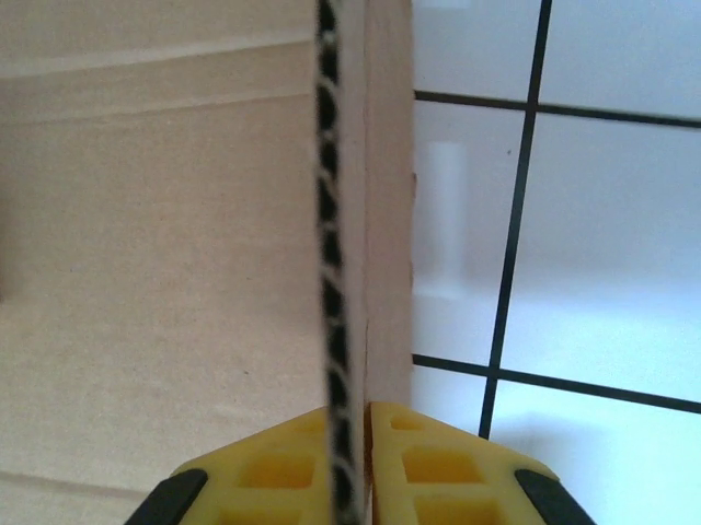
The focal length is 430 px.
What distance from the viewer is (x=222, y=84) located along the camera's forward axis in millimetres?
170

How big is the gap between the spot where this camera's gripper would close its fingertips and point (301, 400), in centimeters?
7.3

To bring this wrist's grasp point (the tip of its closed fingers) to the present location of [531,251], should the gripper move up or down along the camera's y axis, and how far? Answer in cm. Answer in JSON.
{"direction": "up", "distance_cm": 4.0}

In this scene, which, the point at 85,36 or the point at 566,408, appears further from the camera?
the point at 85,36

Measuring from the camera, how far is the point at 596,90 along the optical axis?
0.518 ft

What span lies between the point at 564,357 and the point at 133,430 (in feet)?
0.560

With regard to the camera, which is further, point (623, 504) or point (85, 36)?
point (85, 36)

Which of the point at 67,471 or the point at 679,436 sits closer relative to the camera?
the point at 679,436

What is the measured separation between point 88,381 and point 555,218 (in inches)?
7.71

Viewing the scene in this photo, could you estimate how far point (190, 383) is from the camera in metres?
0.169

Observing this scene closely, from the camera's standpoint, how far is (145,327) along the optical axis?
0.561ft

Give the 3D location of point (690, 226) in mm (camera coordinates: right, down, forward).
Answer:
(121, -14, 153)

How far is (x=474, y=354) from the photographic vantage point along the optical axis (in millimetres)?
160

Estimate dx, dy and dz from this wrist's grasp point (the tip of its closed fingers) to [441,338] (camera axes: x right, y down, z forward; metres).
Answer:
(0.032, -0.008, 0.069)

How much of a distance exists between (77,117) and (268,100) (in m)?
0.084

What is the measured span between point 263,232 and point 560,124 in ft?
0.387

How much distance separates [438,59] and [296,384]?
5.32 inches

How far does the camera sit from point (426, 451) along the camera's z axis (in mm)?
70

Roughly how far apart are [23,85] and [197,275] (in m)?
0.118

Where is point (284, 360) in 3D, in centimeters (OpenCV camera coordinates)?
(-2.5, 3.5, 16.2)

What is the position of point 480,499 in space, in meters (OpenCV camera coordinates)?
(0.017, 0.031, 0.057)

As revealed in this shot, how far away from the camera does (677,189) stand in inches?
6.04

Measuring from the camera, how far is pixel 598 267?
15.6 centimetres

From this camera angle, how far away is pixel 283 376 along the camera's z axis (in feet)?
0.533

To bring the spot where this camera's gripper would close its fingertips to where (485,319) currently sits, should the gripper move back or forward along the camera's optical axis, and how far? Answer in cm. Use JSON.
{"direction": "forward", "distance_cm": 6.7}
